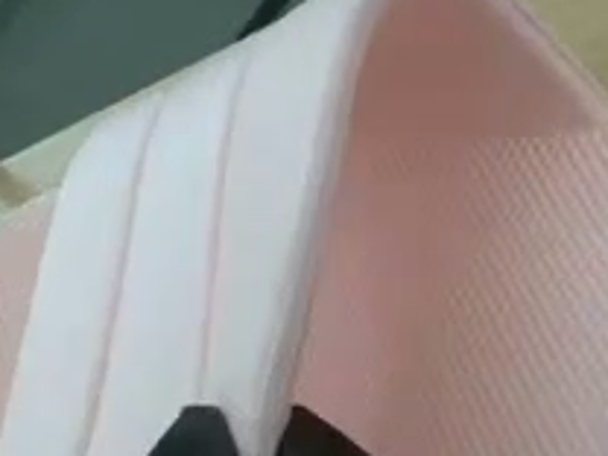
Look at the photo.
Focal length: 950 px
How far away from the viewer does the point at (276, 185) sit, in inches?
4.4

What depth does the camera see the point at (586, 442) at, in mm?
146

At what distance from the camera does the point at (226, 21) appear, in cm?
217.1

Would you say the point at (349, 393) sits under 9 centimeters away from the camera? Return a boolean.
false

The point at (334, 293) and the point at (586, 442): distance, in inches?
1.7

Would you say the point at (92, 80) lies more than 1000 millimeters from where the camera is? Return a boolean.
true

